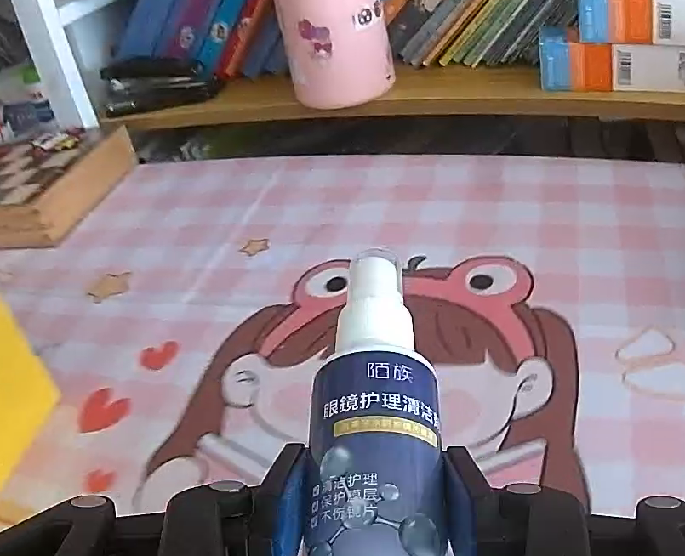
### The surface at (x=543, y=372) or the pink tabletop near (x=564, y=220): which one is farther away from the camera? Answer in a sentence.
From the camera's viewpoint, the farther of the surface at (x=543, y=372) and the pink tabletop near (x=564, y=220) is the pink tabletop near (x=564, y=220).

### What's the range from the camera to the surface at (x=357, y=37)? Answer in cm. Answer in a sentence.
The depth of the surface at (x=357, y=37) is 46.8 cm.

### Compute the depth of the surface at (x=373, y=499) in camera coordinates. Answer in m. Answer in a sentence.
The depth of the surface at (x=373, y=499) is 0.110 m.

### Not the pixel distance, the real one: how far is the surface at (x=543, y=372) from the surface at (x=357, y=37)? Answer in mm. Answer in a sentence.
Taking depth into account, the surface at (x=543, y=372) and the surface at (x=357, y=37) are 303 mm apart.

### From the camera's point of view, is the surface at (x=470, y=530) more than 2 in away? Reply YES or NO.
YES

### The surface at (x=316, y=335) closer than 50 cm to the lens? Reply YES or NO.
YES

